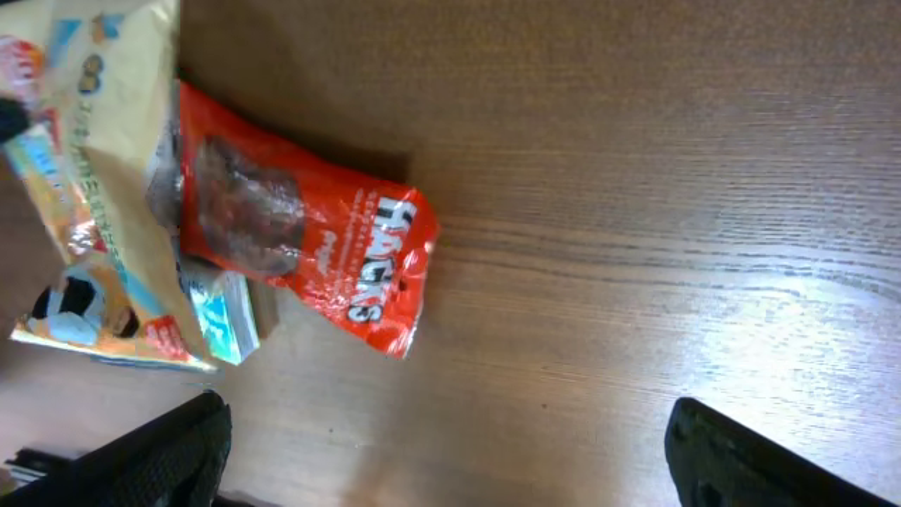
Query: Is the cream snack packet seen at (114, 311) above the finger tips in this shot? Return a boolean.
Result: True.
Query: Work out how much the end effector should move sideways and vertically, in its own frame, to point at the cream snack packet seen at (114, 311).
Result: Left 178mm, down 59mm.
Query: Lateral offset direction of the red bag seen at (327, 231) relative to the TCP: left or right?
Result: Left.
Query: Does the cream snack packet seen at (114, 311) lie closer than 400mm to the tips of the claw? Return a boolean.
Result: True
